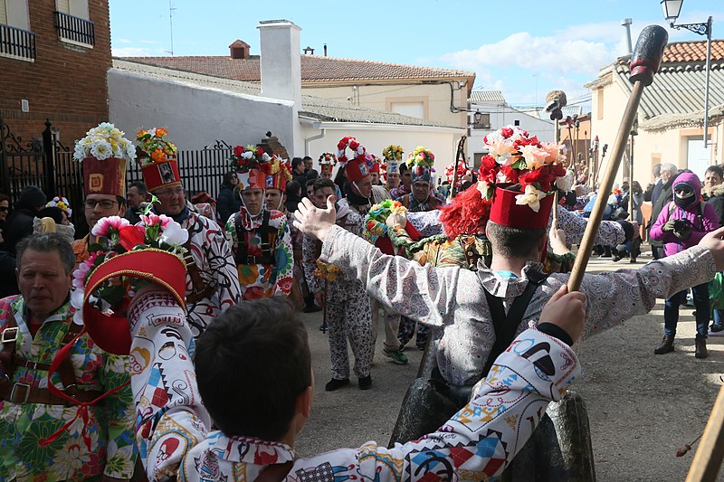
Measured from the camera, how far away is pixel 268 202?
23.4 feet

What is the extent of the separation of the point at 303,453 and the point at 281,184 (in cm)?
290

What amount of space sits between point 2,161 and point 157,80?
24.5 ft

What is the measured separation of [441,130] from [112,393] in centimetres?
2907

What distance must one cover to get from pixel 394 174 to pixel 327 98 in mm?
31305

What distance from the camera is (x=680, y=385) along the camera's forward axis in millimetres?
6879

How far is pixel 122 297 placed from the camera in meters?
2.18

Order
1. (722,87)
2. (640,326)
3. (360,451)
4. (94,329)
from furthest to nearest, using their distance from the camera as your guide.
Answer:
(722,87), (640,326), (94,329), (360,451)

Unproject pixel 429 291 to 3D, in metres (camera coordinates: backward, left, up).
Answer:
(-2.82, -0.27, -0.21)

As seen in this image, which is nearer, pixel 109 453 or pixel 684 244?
pixel 109 453

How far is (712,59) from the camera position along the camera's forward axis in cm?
2573

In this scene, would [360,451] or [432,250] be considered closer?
[360,451]

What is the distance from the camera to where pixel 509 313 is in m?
2.71

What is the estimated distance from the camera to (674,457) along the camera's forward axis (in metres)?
5.25

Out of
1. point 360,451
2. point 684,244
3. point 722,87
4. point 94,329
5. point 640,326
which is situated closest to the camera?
point 360,451

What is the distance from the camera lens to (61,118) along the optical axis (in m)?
13.3

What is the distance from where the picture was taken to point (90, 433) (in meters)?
2.98

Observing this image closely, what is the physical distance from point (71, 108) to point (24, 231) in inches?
316

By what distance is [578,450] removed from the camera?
2480 millimetres

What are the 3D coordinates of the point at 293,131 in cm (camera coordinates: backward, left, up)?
(-1875, 185, 297)

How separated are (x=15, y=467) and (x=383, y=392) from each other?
4339 millimetres

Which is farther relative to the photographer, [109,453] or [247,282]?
[247,282]

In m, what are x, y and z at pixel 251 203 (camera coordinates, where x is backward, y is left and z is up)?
(-6.19, 0.99, 0.34)
